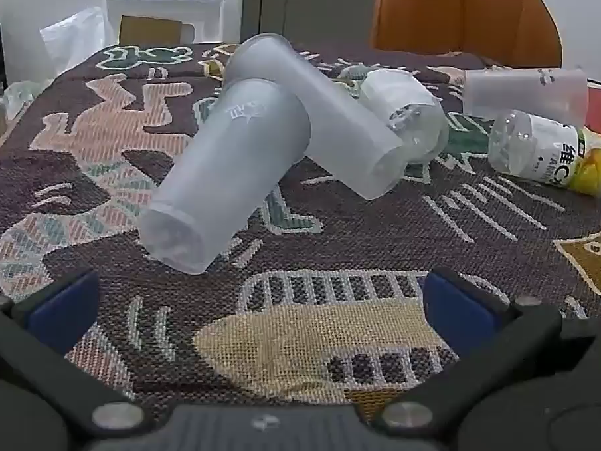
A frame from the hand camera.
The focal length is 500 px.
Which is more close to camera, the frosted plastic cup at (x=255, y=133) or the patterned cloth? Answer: patterned cloth
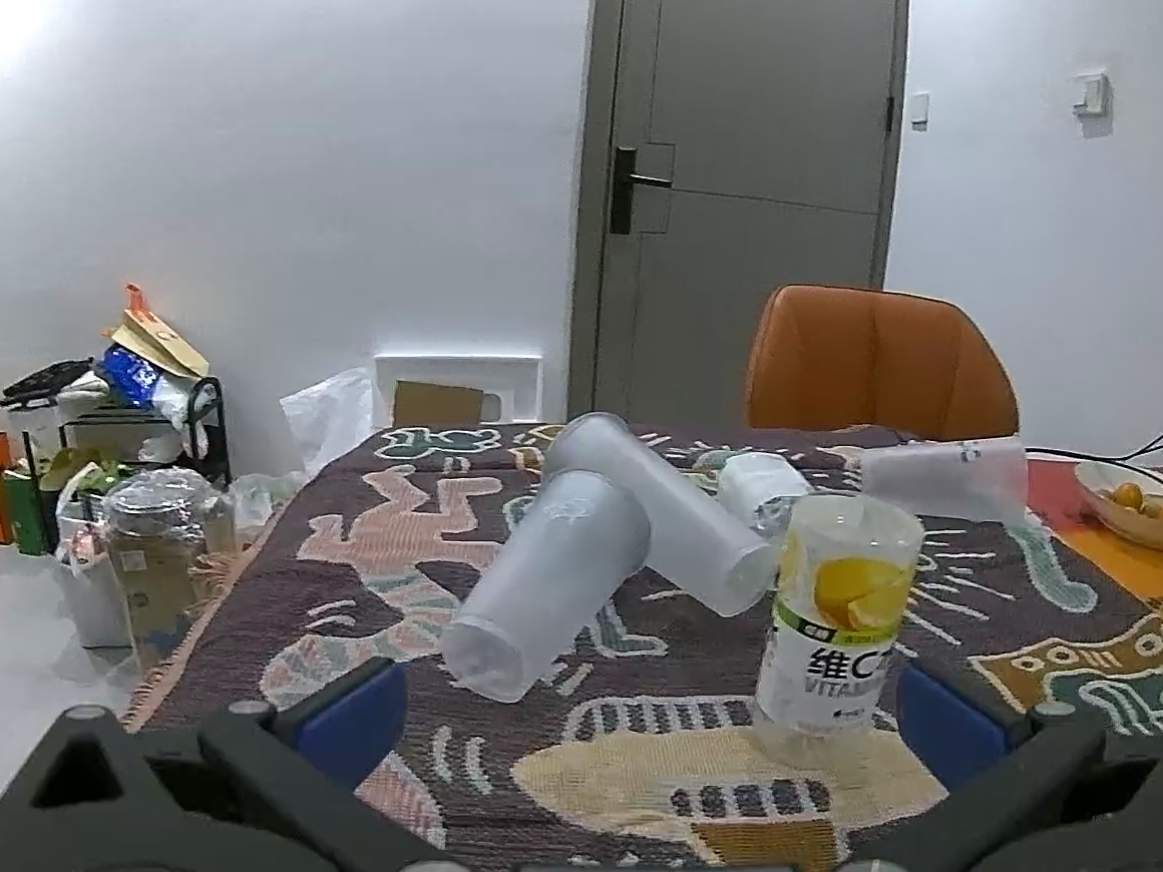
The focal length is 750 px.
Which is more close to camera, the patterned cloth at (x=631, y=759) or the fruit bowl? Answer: patterned cloth
